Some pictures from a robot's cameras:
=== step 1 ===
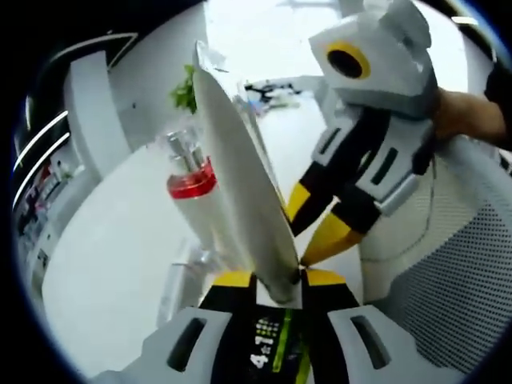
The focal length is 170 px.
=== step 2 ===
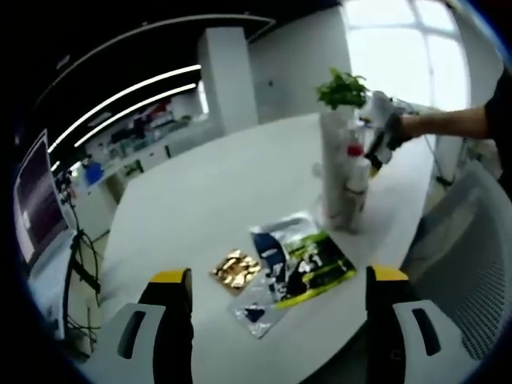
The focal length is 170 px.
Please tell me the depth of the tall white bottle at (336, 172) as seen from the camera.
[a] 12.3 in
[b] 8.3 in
b
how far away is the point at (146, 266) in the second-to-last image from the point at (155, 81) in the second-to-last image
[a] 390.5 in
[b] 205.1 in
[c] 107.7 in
c
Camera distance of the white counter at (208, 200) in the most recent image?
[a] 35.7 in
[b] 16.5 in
b
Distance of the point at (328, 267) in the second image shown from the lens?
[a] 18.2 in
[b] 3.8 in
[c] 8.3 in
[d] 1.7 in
c
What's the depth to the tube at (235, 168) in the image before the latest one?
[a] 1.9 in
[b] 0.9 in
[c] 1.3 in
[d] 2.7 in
d
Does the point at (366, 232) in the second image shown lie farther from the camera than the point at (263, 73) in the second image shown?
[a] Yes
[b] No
b
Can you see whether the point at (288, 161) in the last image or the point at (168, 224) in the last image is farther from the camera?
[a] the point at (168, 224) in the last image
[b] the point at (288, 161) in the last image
b
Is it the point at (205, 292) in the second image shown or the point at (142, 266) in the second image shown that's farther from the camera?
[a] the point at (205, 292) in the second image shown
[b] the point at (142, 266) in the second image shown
b
